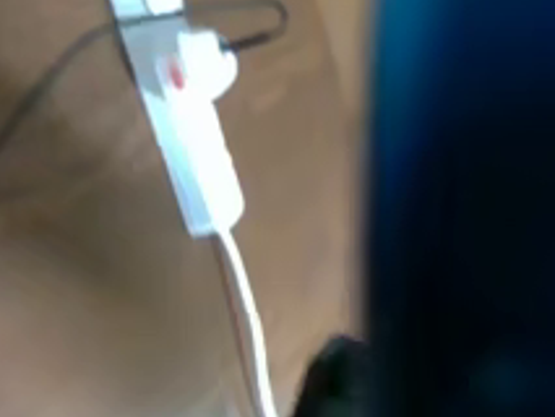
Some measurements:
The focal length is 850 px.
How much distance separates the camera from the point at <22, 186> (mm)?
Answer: 530 millimetres
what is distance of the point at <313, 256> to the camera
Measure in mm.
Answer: 875 millimetres
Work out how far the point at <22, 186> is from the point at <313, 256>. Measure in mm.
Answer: 394 millimetres
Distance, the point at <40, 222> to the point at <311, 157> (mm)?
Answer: 419 millimetres
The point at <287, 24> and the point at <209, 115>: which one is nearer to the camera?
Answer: the point at <209, 115>
